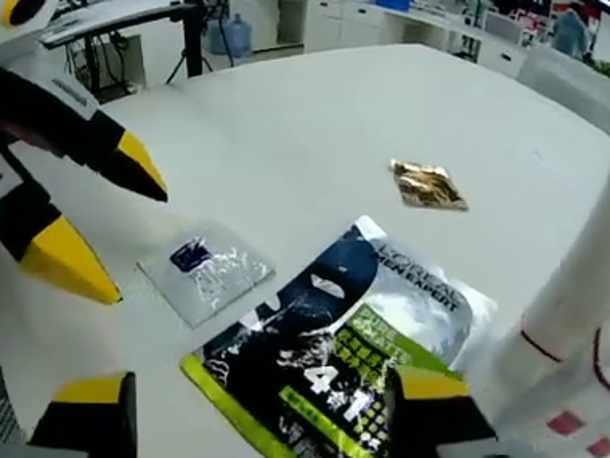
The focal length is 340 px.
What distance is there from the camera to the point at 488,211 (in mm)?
278

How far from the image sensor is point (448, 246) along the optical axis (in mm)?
238

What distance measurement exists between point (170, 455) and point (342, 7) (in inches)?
113.69

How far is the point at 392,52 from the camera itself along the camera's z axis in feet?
2.470

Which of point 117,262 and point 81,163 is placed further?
point 117,262

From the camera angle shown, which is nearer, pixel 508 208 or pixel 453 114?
pixel 508 208

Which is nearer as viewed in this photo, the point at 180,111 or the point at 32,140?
the point at 32,140

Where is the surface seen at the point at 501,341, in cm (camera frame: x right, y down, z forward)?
(12.2, 6.8, 17.3)

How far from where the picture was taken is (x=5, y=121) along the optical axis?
0.401 ft

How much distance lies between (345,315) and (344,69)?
0.511 m

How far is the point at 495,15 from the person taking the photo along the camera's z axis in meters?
2.240

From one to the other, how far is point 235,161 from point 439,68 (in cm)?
64.0

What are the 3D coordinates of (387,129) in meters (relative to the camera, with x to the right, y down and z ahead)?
(0.100, -0.117, 0.380)

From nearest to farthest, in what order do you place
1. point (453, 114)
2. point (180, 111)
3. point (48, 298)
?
point (48, 298)
point (180, 111)
point (453, 114)

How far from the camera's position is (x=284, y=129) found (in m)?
0.353

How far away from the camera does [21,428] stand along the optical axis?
0.102 meters

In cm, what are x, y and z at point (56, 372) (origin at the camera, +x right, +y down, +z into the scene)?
(-13.0, 7.9, 13.3)

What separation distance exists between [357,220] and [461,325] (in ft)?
0.344

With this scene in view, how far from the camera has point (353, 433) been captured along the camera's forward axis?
133mm

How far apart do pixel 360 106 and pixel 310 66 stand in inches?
7.79

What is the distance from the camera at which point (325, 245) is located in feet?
0.747

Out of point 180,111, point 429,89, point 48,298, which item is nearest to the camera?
point 48,298

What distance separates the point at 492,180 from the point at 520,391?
0.236m
